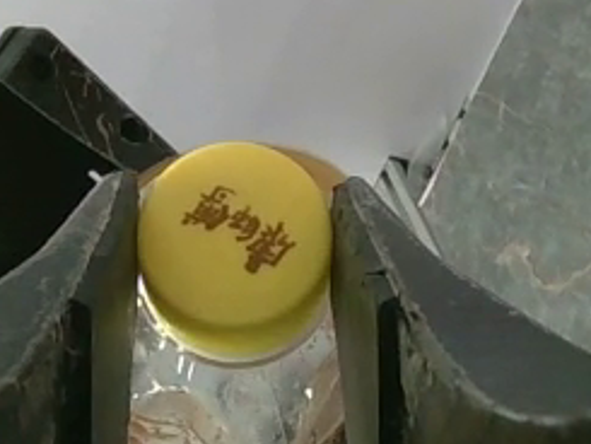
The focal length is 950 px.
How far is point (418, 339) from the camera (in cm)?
8.5
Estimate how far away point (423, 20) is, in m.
0.773
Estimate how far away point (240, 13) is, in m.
0.750
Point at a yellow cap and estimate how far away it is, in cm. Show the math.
Location: (235, 215)
Opposite edges: (235, 143), (235, 358)
Size in the image = 358 - 143 = 215 px
Actual size ~ 3.1 cm
Distance from the camera = focal length * actual size / size in the image = 950 * 3.1 / 215 = 13.7 cm
